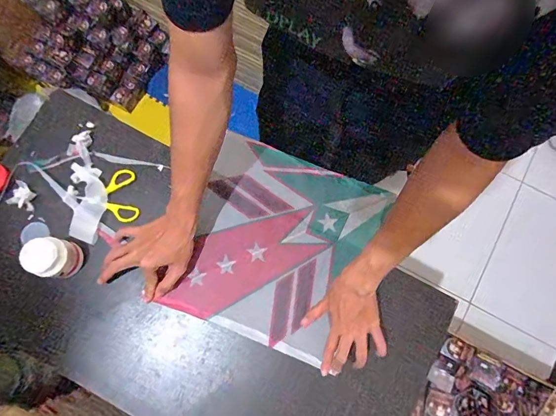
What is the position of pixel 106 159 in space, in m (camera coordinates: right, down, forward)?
(-0.297, -0.084, 0.670)

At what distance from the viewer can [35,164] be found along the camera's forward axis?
2.143 ft

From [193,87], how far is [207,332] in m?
0.377

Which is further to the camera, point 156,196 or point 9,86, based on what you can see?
point 9,86

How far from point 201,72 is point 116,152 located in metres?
0.334

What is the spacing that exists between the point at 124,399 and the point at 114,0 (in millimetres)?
1236

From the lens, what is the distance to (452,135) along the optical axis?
0.399m

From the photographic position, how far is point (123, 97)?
1388 mm

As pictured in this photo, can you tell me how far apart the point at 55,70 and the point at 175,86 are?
3.630ft

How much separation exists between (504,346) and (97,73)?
164.5 centimetres

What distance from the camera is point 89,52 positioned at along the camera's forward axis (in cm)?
129.0

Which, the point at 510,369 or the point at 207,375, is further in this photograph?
the point at 510,369

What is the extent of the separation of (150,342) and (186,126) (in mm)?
350

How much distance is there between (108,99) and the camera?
136.6 cm

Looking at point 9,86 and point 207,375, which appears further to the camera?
point 9,86

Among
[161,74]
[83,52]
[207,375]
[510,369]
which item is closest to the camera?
[207,375]

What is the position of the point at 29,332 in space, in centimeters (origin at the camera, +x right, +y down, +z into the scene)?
(-48.7, 24.5, 75.5)

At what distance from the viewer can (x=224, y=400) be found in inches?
23.91

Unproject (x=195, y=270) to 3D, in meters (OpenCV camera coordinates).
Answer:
(-0.134, 0.102, 0.629)

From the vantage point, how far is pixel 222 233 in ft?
2.106

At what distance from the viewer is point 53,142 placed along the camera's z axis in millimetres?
667

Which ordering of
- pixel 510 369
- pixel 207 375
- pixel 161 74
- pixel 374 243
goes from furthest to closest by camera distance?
pixel 161 74
pixel 510 369
pixel 207 375
pixel 374 243

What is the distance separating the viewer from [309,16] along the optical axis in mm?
378
